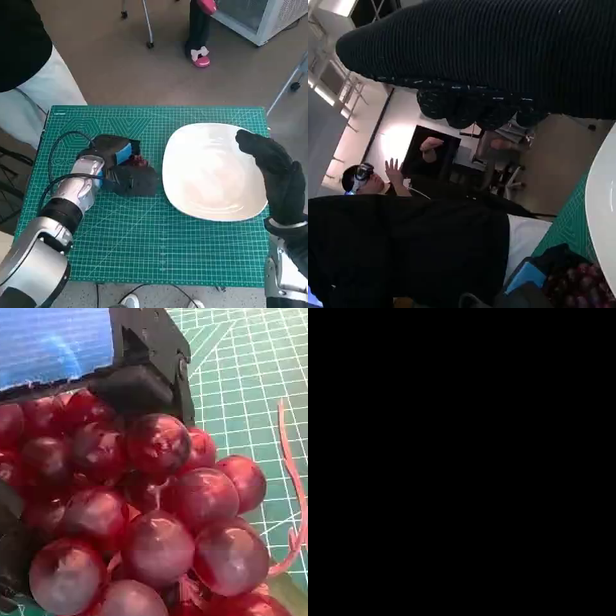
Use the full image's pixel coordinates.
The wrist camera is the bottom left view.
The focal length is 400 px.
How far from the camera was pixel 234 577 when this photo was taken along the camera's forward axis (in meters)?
0.101

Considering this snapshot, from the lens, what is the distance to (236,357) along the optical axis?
23.4cm

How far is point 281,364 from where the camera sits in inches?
8.75

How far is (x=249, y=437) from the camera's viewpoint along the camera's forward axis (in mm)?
189

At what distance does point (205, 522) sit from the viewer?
109 millimetres

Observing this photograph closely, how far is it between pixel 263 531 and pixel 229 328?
0.151 metres

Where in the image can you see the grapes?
(140, 523)

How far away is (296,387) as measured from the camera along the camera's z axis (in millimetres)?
207

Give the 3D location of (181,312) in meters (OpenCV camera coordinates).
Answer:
(0.019, -0.107, 0.284)

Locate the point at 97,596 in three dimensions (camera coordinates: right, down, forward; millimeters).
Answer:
(-14, 33, 96)

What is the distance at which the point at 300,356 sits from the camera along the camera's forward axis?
223 millimetres

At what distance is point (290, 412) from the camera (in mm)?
196
